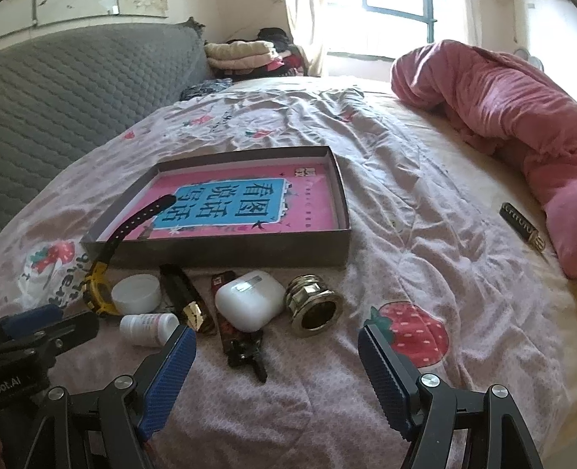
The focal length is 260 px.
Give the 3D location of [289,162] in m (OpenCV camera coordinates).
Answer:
(0.003, -0.116, 0.406)

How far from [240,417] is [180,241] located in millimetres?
158

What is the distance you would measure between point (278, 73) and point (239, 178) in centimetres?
175.1

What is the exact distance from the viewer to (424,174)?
1.253ft

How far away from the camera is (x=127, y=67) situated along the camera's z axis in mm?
827

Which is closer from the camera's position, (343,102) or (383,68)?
(343,102)

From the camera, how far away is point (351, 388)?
0.144m

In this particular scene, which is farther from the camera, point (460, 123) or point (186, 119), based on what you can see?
point (186, 119)

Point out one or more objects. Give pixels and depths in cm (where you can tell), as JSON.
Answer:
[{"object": "pink book", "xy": [308, 206], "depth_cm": 30.3}, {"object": "white jar lid", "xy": [136, 293], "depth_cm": 20.9}, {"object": "white pill bottle", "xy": [147, 327], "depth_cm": 16.5}, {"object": "shallow grey box", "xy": [341, 208]}, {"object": "small dark bar", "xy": [521, 223]}, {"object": "gold metal fitting", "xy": [313, 308], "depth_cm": 18.8}]

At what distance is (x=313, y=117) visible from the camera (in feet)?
2.062

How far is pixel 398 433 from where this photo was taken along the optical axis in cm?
11.6

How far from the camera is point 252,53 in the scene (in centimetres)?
156.6

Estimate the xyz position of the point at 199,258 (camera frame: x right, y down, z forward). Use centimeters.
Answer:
(-8.4, 2.2, 23.5)

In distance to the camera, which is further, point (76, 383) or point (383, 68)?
point (383, 68)

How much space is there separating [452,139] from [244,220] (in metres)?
0.634

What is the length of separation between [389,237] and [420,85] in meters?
0.751

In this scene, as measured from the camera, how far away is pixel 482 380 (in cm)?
13.0

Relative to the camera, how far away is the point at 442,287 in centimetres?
19.4
